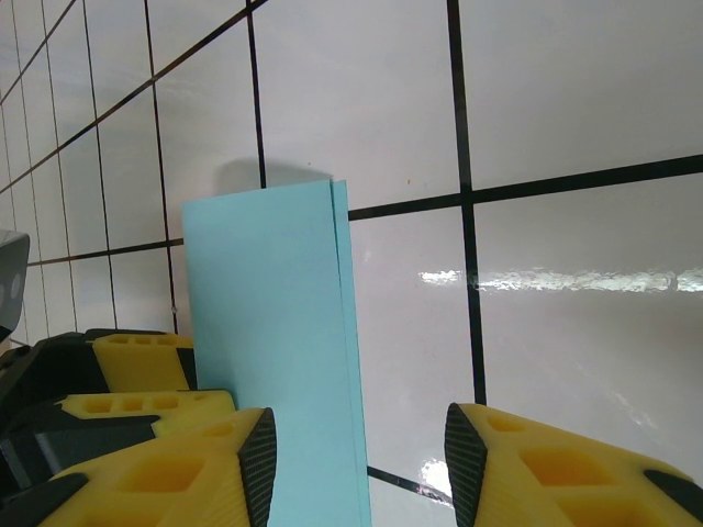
I want to know how far the surface at (x=147, y=430) is from the camera. Report lengths in centimeters. Number only.

15.5

Distance of the surface at (x=315, y=247) from the lens (centimeters)? Number only.

17.6

Compute the norm of the vector from the surface at (x=600, y=387) to the surface at (x=327, y=77). Report lengths in centimeters. Number only.

14.0

Report the depth value at the surface at (x=402, y=42). Report lengths in centimeters. Number only.

14.4

For this image, is the surface at (x=313, y=271) less than 29 centimeters away from the camera?

yes

Which sits further from the lens, the surface at (x=600, y=387) or the surface at (x=364, y=243)?

surface at (x=364, y=243)

How far off is the surface at (x=327, y=77) from whoever took this picture (centimeters)? Number only.

16.7

